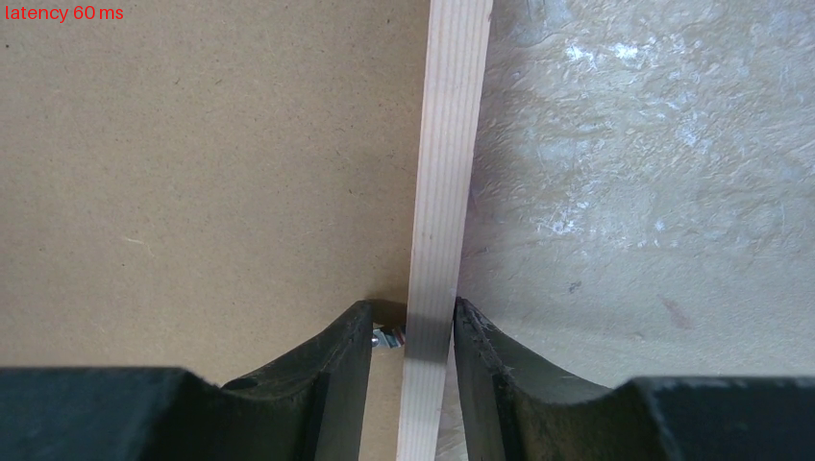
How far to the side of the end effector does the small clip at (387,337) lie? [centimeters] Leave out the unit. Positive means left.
+0.9
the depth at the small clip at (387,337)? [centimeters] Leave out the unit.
15.8
